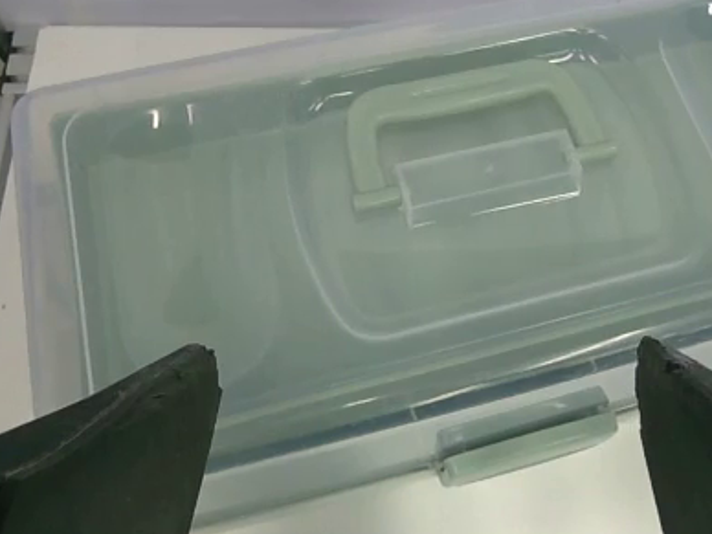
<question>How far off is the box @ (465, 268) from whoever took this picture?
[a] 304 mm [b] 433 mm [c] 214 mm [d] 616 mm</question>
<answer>[a] 304 mm</answer>
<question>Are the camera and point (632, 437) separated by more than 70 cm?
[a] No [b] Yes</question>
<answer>[a] No</answer>
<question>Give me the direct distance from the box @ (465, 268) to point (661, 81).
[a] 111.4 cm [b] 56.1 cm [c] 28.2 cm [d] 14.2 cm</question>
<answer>[d] 14.2 cm</answer>
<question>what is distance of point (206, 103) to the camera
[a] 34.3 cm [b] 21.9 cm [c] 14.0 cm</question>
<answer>[a] 34.3 cm</answer>
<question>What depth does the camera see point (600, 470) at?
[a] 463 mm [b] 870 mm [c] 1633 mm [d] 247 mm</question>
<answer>[a] 463 mm</answer>
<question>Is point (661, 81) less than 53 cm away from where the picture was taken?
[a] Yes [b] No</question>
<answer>[a] Yes</answer>
